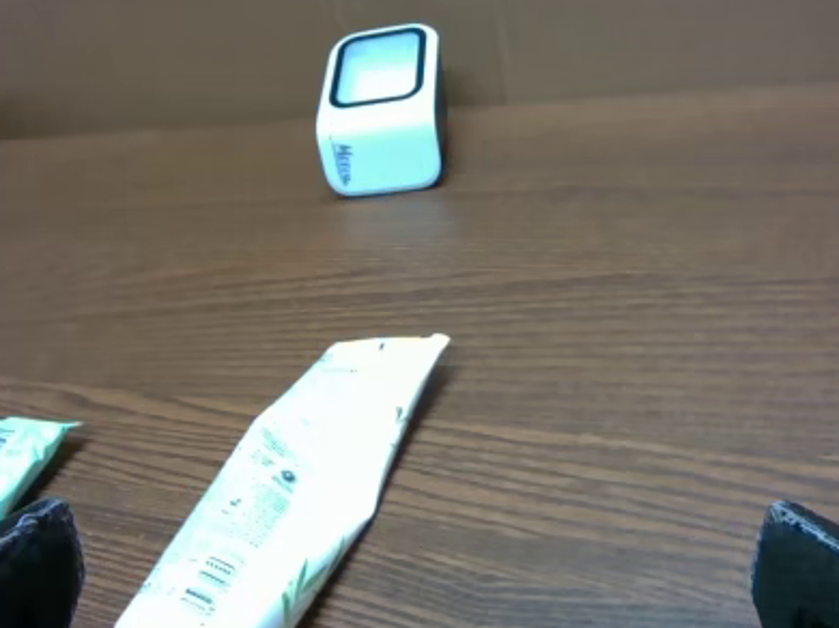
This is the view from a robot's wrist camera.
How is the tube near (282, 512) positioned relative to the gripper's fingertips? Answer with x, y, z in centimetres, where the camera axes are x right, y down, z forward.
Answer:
-5.1, 5.5, 17.7
